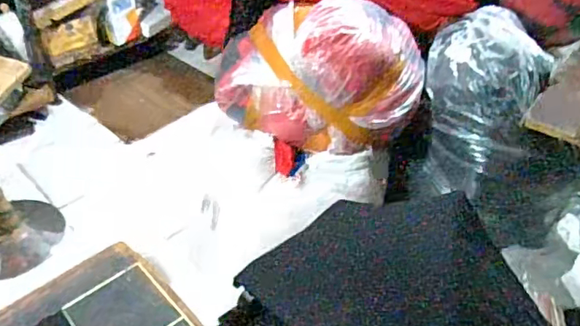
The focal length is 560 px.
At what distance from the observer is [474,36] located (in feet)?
4.416

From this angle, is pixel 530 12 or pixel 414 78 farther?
pixel 530 12

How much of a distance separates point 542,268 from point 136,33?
2.123m

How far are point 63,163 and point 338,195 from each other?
1.407 metres

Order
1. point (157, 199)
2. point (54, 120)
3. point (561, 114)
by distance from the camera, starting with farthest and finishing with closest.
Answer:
point (54, 120) → point (157, 199) → point (561, 114)

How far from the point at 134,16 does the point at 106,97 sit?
1.331 feet

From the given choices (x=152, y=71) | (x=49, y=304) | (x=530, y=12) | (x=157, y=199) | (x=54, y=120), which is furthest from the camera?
(x=152, y=71)

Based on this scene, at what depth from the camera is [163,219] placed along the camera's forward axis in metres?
2.093

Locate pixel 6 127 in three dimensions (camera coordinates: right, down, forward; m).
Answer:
(-1.170, -0.146, 2.298)

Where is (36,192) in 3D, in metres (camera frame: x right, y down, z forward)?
(-0.976, 0.116, 2.134)

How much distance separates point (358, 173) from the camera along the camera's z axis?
131.6cm

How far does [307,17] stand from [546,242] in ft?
2.567

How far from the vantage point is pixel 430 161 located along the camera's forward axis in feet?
4.598

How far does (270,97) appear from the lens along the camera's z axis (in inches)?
52.19

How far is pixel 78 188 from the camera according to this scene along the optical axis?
2.207 meters

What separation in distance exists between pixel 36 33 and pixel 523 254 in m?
2.080

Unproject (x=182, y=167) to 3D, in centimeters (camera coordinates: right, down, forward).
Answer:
(-44.2, 1.9, 229.9)

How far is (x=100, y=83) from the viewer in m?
2.694

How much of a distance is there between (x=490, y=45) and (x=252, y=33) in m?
0.554

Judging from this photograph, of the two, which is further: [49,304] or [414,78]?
[414,78]

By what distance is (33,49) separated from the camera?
2387 millimetres

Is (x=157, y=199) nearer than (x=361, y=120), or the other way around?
(x=361, y=120)

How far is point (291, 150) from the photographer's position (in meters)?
1.358
